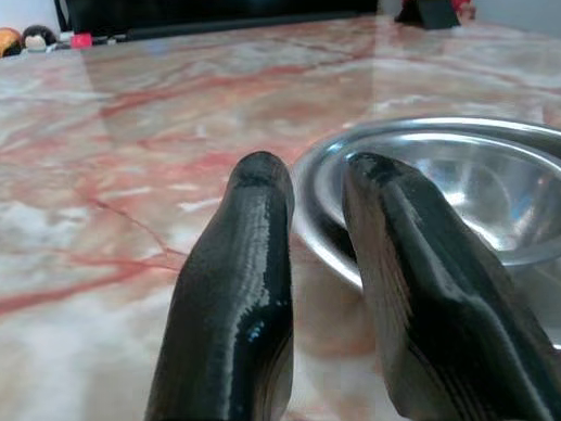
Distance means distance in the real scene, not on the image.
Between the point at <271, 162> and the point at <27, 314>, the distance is 6.9 in.
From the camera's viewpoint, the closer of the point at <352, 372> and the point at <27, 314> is the point at <352, 372>.
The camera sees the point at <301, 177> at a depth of 8.5 in.
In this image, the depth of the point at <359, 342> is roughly 7.3 in.
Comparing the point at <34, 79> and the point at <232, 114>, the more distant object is the point at <34, 79>.
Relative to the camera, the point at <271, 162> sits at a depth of 4.0 in.
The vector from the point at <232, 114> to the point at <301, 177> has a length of 9.5 in.
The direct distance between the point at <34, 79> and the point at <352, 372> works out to 25.7 in.
